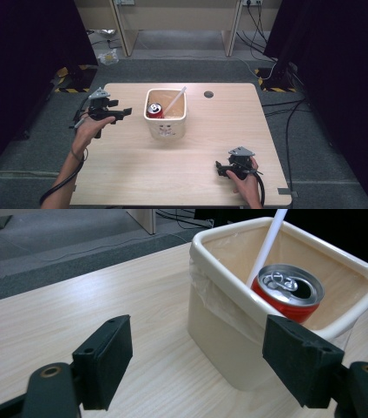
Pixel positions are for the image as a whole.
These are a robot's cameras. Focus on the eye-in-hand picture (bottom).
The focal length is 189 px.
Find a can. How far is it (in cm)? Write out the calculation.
Position in the image: (289, 294)
Opposite edges: (263, 267), (315, 309)
Span in the image = √((315 − 263)² + (309 − 267)²) = 67 px
Physical span ≈ 5.5 cm
Depth = focal length × physical span ÷ span in the image = 189 × 5.5 ÷ 67 = 15.5 cm
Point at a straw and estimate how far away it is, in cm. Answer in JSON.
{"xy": [270, 241], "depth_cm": 23.9}
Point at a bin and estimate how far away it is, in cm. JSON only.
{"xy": [225, 340], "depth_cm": 21.6}
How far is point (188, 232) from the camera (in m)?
1.804
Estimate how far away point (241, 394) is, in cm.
25.2
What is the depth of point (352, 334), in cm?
33.5
